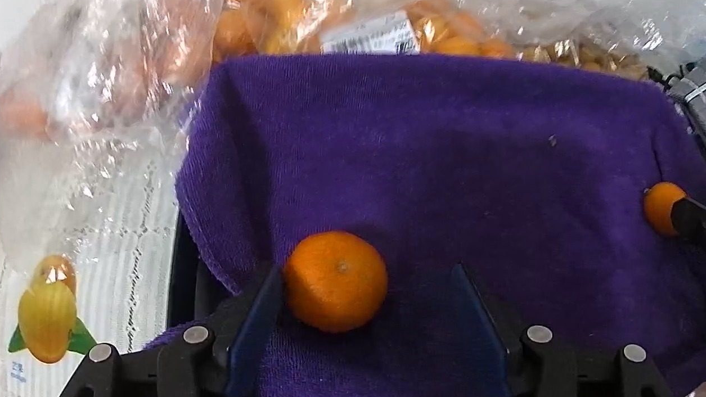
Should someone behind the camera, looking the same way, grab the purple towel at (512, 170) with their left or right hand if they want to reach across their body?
Left.
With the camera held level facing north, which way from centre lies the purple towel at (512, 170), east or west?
East.
